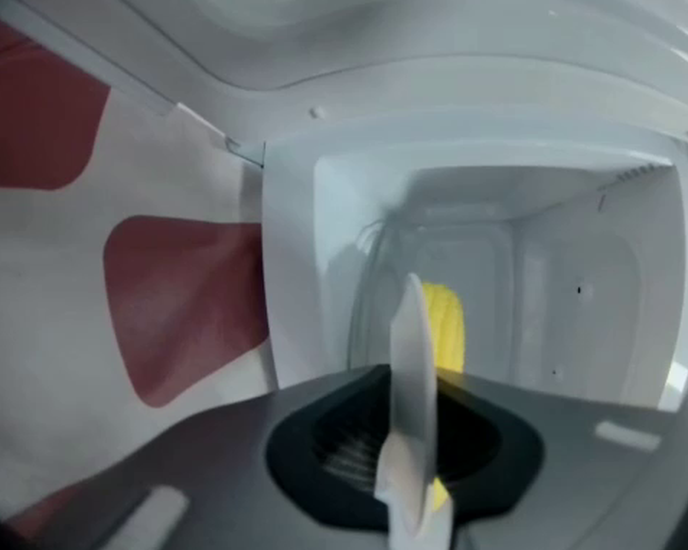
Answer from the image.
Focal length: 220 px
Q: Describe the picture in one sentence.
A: A dark gripper with a pale finger is in front of an open white box-like compartment, with a ridged yellow object behind the finger and a white surface with dark red shapes to the left.
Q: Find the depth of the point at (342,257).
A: 4.3 inches
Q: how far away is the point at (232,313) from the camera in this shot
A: 3.9 inches
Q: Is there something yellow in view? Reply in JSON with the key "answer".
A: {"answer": "yes"}
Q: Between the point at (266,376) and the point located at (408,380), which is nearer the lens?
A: The point located at (408,380)
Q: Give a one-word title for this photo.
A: Gripper
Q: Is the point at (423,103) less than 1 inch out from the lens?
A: Nope
